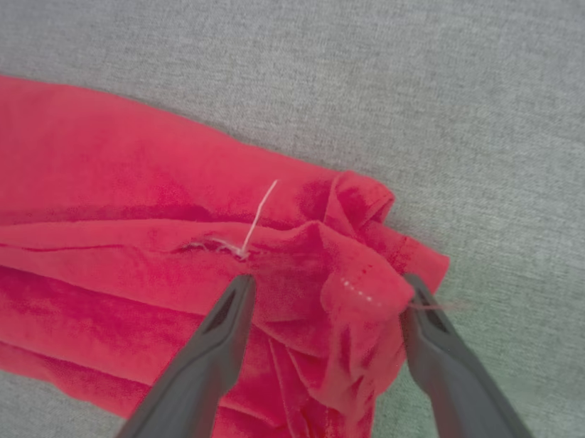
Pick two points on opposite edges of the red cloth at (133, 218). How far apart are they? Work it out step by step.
Physical size ≈ 11.4 cm
Edge pixels: (76, 397), (168, 113)
Apparent size = √((168 - 76)² + (397 - 113)²) = 299 px
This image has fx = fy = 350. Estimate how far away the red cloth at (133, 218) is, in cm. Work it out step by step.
Depth = focal length · physical size / apparent size = 350 · 11.4 / 299 = 13.3 cm
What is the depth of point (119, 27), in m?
0.158
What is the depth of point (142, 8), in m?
0.157
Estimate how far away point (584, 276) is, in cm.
12.5
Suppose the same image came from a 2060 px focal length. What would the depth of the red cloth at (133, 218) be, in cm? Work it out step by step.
Depth = focal length · physical size / apparent size = 2060 · 11.4 / 299 = 78.5 cm
